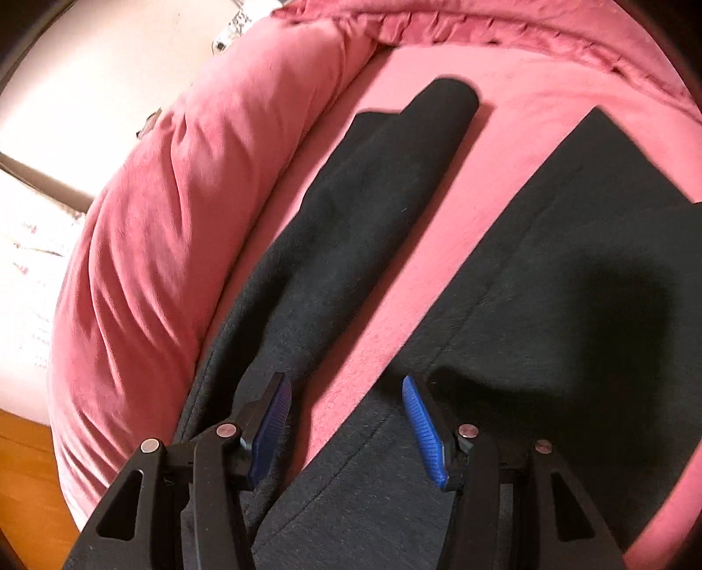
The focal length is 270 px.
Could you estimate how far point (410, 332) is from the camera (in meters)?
0.151

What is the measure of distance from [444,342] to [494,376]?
3.2 centimetres

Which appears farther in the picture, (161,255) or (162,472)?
(161,255)

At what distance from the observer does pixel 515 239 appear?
12.6 centimetres

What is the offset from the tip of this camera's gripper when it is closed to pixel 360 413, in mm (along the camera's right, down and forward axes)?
(7, 23, 10)

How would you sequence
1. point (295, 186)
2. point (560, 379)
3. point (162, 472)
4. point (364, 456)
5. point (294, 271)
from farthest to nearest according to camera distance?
point (295, 186)
point (294, 271)
point (364, 456)
point (560, 379)
point (162, 472)

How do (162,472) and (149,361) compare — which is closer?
(162,472)

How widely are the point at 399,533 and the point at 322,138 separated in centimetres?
35.2

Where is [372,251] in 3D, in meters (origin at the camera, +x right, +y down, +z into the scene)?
(0.016, -0.032, 0.165)

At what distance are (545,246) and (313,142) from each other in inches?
10.47

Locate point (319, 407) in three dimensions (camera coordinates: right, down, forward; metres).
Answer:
(-0.017, 0.065, 0.163)

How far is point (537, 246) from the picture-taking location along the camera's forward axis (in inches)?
4.61

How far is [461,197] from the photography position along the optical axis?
161 mm

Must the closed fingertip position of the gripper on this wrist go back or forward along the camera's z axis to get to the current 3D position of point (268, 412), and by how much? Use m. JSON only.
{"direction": "back", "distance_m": 0.041}

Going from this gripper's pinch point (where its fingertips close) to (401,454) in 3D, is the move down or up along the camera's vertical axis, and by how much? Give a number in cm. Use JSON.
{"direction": "down", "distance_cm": 3.9}

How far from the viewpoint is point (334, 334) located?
0.167 m

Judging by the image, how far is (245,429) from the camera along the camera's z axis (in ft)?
0.252

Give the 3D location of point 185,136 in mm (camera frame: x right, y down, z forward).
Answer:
(-174, -181, 214)

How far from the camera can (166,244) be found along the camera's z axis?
211 mm

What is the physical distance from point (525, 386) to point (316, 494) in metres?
0.128

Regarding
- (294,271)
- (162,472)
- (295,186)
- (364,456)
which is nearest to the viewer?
(162,472)

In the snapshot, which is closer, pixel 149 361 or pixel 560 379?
pixel 560 379

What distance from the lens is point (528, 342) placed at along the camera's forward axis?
10.8 cm

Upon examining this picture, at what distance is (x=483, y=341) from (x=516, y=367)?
22 millimetres

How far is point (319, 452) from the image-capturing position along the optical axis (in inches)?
5.58

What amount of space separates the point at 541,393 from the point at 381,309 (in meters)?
0.104

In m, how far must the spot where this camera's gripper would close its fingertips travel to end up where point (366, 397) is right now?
0.022
